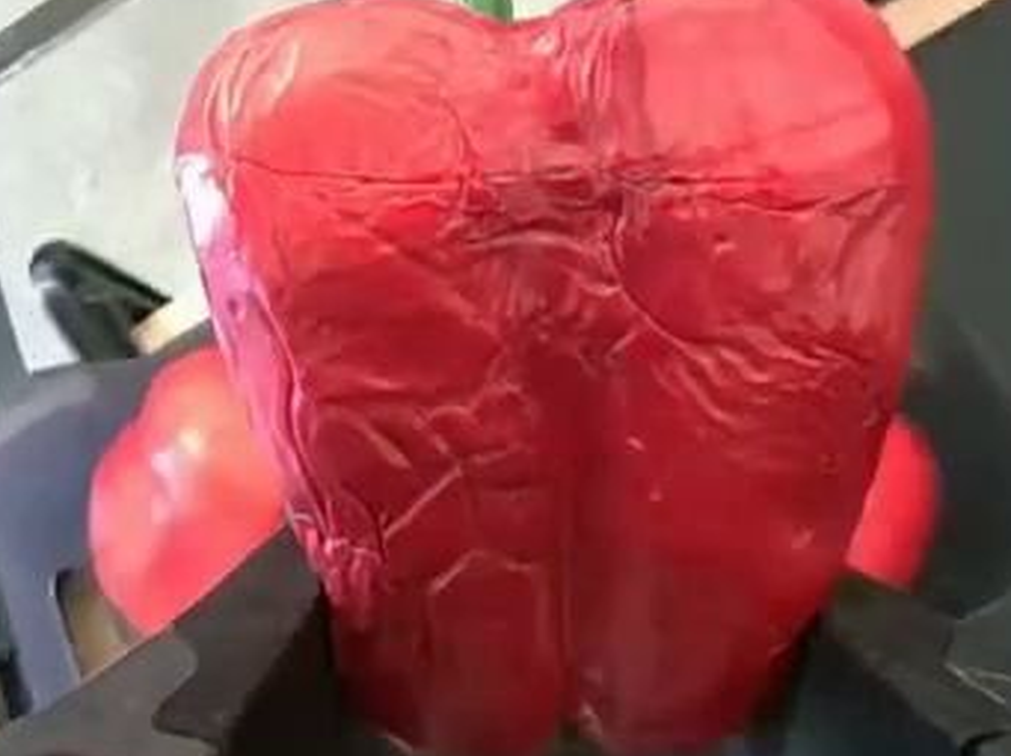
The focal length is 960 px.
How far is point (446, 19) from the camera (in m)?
0.072
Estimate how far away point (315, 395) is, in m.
0.074
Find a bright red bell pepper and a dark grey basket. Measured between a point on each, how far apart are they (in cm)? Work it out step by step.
Bright red bell pepper: at (555, 315), depth ~ 7.0 cm
Dark grey basket: at (16, 535), depth ~ 24.5 cm
Offset in the image plane ~ 12.6 cm
Depth offset = 24.5 - 7.0 = 17.5 cm
Total distance = sqrt(offset in the image plane**2 + depth offset**2) = sqrt(12.6**2 + 17.5**2) = 21.6 cm
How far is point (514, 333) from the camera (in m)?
0.071
